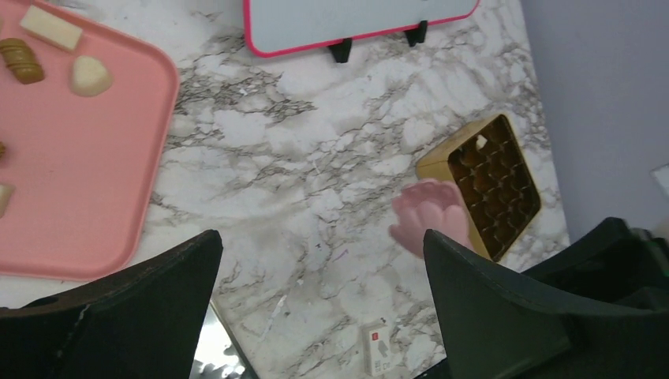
Q1. If a marble started at the pink tray at [84, 142] and rolled straight toward the right edge of the photo, would it cross the photo's centre line?
A1. yes

Q2. If the left half of the photo were blacked out, could you still see the part of the pink tray at [84, 142]?
A2. no

